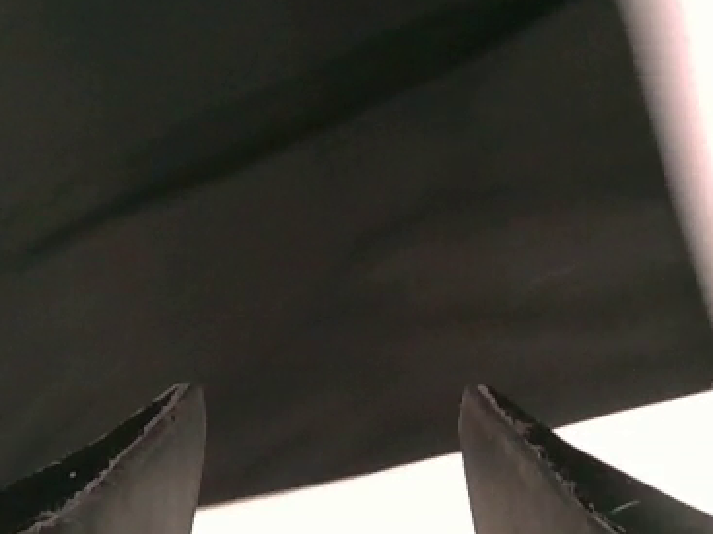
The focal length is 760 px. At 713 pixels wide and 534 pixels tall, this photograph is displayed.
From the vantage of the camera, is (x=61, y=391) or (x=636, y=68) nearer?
(x=636, y=68)

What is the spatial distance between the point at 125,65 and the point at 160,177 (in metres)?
0.038

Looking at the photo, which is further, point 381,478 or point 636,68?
point 381,478

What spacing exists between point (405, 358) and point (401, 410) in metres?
0.024

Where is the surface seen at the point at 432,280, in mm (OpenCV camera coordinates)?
(26, 5, 257)

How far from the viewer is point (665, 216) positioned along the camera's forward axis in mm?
235

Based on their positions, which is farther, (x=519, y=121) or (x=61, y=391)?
(x=61, y=391)

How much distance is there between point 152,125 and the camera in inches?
9.69

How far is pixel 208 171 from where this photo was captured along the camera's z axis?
0.823 ft

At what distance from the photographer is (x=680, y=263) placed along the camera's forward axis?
0.241 meters

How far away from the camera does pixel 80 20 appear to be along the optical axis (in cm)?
23.5

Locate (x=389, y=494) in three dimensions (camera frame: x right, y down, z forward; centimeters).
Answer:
(1.4, 9.4, 30.6)

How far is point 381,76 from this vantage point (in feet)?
0.753

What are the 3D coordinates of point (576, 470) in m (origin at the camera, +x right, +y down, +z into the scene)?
(0.029, 0.027, 0.099)

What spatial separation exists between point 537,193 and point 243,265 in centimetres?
10.3

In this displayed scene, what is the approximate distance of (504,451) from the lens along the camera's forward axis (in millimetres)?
119

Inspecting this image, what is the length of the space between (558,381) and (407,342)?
0.181ft

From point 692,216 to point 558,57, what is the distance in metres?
0.065

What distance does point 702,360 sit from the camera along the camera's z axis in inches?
10.07

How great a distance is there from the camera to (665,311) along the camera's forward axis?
249 mm

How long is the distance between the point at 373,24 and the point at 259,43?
3.5cm
